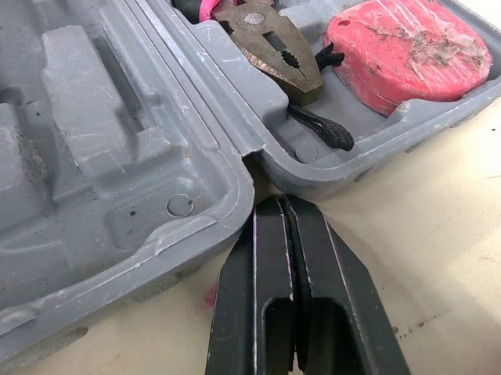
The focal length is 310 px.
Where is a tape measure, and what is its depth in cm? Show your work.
Position in the image: (406, 48)
Opposite edges: (335, 67), (478, 35)
Size in pixels = √((478 - 335)² + (67 - 35)²) = 147 px
Real size ≈ 5.2 cm
Distance from the camera = focal length × real size / size in pixels = 310 × 5.2 / 147 = 11.0 cm
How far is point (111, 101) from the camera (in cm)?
10.1
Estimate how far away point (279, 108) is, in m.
0.097
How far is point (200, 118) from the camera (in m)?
0.090
